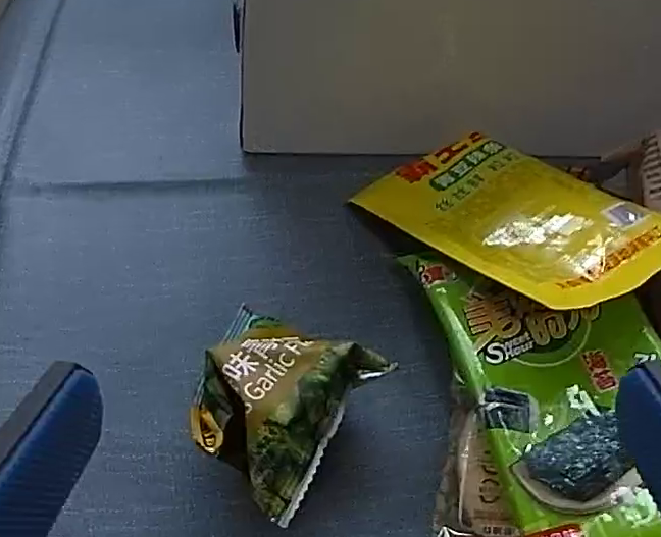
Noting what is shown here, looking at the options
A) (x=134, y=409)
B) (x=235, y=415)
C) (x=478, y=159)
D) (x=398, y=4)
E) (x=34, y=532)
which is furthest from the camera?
(x=478, y=159)

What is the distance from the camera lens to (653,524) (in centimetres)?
14.7

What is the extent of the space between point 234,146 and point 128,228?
0.066 metres

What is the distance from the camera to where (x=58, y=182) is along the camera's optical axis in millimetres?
254

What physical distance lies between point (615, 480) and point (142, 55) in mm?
298

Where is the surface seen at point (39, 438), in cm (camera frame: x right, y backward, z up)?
(-4.6, -9.0, -2.8)

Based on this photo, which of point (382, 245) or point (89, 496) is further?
point (382, 245)

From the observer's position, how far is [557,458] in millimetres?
164

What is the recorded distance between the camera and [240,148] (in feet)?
0.916

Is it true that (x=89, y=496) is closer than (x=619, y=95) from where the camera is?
Yes

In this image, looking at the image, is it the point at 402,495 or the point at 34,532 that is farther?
the point at 402,495

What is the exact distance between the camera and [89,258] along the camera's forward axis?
23.2 cm

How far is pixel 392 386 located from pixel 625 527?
9.5 cm

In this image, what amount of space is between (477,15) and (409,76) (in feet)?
0.129

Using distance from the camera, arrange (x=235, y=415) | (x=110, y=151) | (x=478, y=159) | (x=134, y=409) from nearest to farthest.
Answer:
(x=235, y=415), (x=134, y=409), (x=478, y=159), (x=110, y=151)

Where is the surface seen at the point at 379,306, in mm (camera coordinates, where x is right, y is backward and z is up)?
(18, -235, -14)

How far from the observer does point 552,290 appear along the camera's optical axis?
0.181m

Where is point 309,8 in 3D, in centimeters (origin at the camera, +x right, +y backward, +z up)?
(-0.9, -22.1, 9.7)

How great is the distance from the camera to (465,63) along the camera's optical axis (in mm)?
248

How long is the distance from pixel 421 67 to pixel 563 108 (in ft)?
0.251

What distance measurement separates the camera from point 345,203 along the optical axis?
0.265 meters

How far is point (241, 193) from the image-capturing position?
10.34 inches

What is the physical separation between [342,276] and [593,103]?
14.8 centimetres
